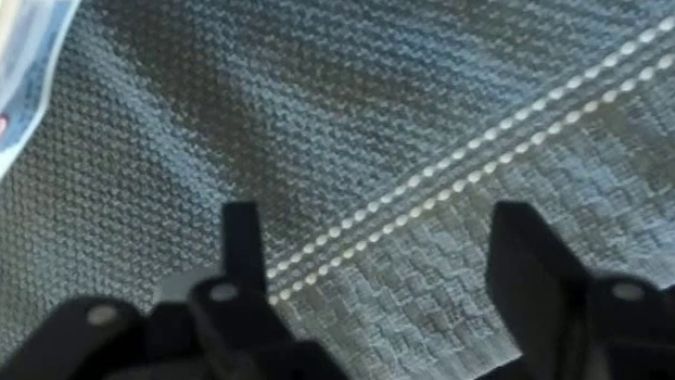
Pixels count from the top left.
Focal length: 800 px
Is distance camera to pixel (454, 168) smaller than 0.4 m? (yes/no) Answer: yes
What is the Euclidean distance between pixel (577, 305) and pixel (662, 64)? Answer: about 0.096 m
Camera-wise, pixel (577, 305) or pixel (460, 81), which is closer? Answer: pixel (577, 305)
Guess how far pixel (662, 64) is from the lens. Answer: about 0.208 m
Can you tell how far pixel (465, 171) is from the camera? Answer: about 0.227 m
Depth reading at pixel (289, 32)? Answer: about 0.233 m
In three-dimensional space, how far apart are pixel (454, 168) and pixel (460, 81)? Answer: about 0.024 m
